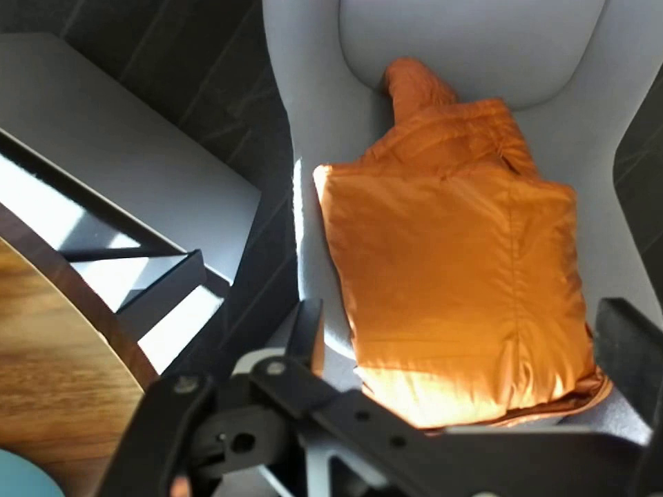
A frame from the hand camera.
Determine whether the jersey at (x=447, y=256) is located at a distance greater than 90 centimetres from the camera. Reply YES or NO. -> NO.
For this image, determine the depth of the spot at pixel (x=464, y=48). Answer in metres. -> Roughly 0.888 metres.
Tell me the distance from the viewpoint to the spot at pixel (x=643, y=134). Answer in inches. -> Roughly 54.4 inches.
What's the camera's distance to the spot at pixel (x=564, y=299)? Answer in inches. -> Roughly 24.4 inches.
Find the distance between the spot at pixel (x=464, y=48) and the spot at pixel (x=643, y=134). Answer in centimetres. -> Roughly 81.5 centimetres.
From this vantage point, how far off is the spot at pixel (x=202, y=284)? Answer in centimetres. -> Roughly 77.1 centimetres.
